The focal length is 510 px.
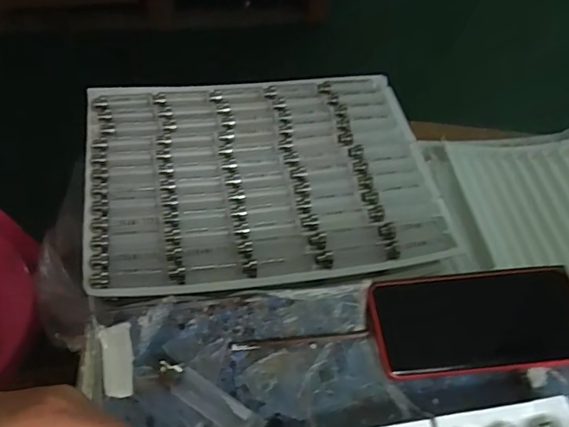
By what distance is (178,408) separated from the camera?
34.8 cm

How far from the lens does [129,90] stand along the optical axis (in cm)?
74.1

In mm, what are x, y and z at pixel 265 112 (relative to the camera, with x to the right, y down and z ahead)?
(-29, -150, 766)

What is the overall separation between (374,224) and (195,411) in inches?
14.63

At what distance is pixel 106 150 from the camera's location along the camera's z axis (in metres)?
0.680

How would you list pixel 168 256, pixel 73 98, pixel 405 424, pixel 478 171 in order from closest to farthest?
pixel 405 424
pixel 168 256
pixel 478 171
pixel 73 98

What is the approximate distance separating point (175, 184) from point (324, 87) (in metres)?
0.295

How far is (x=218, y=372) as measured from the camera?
1.222 feet

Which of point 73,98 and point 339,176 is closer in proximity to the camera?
point 339,176

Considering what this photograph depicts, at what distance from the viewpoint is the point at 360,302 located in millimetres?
402

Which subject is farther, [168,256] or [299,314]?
[168,256]

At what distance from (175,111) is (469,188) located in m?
0.492

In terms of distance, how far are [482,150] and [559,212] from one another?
16.4 centimetres

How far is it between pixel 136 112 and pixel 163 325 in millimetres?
431

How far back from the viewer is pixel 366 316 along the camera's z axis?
39.7cm

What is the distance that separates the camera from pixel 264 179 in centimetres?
68.6

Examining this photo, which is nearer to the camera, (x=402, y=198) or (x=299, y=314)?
(x=299, y=314)

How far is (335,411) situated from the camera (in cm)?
35.9

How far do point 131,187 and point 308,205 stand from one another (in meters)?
0.230

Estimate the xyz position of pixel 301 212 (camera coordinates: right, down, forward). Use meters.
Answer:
(0.021, -0.001, 0.657)

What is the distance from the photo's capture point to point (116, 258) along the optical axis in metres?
0.577

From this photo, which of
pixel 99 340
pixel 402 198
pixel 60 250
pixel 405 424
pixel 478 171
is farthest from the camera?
pixel 478 171

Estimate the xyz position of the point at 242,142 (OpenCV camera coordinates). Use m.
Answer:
(-0.060, -0.100, 0.720)
